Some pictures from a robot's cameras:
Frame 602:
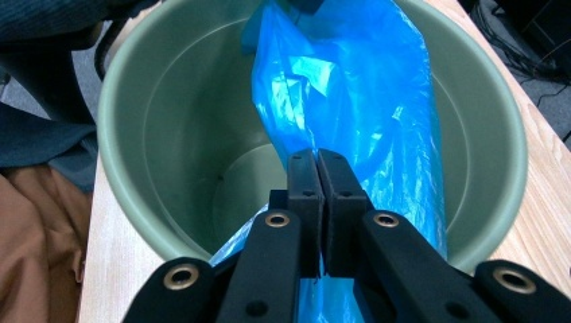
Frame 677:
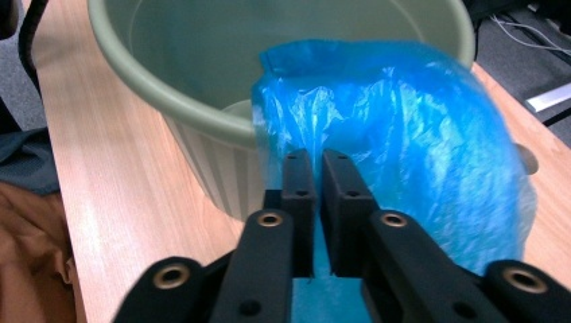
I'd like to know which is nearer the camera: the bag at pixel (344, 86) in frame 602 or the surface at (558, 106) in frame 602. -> The bag at pixel (344, 86) in frame 602.
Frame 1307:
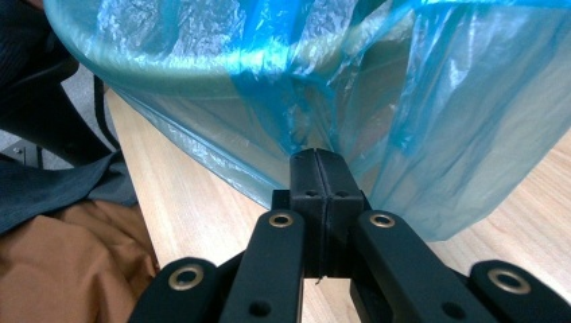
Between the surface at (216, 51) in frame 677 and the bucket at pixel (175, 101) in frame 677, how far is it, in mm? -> 191 mm.
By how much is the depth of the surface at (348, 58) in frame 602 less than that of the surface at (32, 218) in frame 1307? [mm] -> 164 mm.
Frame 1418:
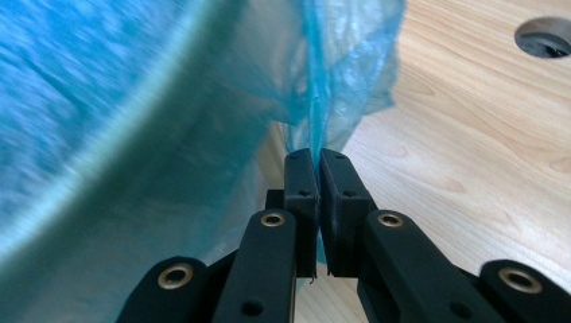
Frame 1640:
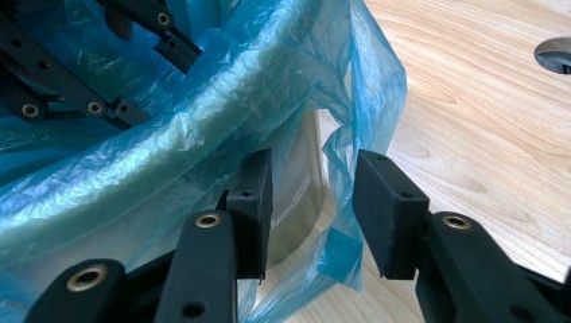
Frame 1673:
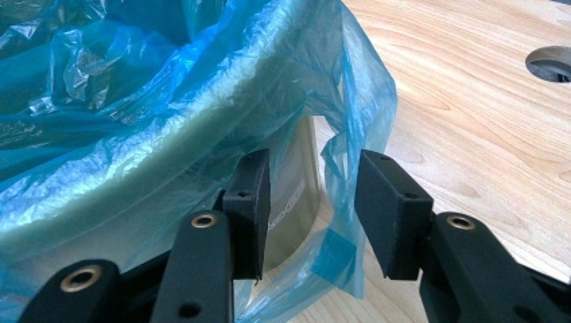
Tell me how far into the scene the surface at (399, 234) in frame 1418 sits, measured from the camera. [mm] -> 65 mm.
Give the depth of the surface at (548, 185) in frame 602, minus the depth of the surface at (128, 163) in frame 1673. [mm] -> 288 mm.
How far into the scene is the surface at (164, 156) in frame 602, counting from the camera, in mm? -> 191 mm.
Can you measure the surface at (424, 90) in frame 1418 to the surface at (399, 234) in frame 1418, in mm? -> 236 mm.
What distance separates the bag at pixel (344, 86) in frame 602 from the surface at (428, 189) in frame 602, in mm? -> 62 mm.
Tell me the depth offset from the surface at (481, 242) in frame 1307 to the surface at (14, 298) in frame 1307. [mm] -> 54 mm.
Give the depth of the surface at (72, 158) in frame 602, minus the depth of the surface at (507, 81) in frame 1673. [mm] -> 95 mm.
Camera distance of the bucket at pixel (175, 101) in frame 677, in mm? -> 119 mm.
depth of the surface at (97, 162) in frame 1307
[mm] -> 415 mm.
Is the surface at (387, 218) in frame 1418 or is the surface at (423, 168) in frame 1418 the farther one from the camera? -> The surface at (423, 168) in frame 1418.
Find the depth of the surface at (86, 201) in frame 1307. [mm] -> 363 mm.
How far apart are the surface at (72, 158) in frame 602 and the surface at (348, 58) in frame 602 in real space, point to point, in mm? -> 386 mm.
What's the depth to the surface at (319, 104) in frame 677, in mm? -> 116 mm.
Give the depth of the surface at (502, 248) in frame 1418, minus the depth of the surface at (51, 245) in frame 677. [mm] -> -84 mm.
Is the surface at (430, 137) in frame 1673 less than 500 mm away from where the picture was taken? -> Yep.
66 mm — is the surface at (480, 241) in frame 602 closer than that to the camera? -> Nope.
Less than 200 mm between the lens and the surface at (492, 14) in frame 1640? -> Nope.
